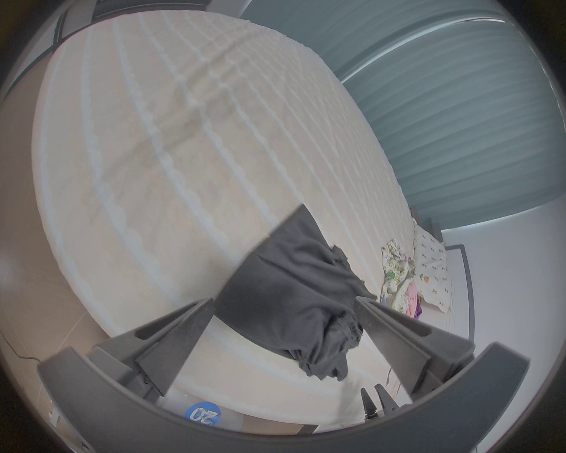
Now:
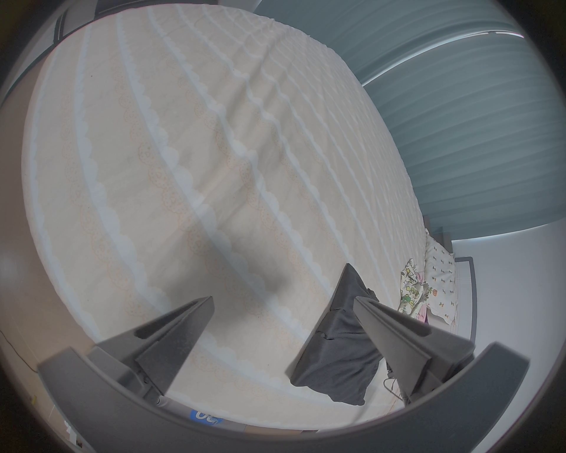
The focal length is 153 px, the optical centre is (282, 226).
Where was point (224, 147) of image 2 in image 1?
[181, 101]
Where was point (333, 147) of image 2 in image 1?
[290, 114]
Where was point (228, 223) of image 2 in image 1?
[173, 147]
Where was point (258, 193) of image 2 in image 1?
[204, 131]
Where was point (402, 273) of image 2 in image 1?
[383, 248]
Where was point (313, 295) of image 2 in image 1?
[258, 229]
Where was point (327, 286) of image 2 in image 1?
[276, 226]
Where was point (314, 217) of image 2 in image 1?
[260, 159]
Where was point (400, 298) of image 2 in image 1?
[383, 275]
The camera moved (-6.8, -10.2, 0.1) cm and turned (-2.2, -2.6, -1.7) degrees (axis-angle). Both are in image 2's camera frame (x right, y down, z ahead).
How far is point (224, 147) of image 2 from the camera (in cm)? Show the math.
Same point in image 1: (181, 101)
Lens distortion: too large to triangulate
Depth ≈ 15.4 cm
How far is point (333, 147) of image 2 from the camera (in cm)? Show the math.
Same point in image 1: (290, 114)
Lens distortion: too large to triangulate
Depth ≈ 29.0 cm
